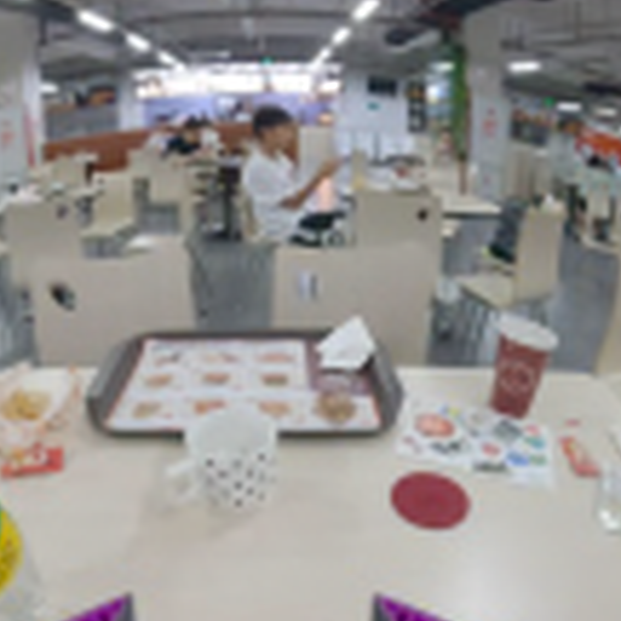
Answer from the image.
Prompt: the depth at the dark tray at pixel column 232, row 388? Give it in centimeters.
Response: 69.6 centimeters

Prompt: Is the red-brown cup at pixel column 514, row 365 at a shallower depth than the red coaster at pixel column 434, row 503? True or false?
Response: false

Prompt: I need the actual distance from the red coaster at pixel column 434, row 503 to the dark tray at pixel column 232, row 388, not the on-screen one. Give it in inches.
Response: 12.8 inches

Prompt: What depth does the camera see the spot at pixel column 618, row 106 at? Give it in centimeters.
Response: 627.3 centimeters

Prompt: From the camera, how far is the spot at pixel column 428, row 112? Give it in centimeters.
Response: 732.5 centimeters

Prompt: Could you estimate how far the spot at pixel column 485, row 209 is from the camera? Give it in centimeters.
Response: 233.1 centimeters

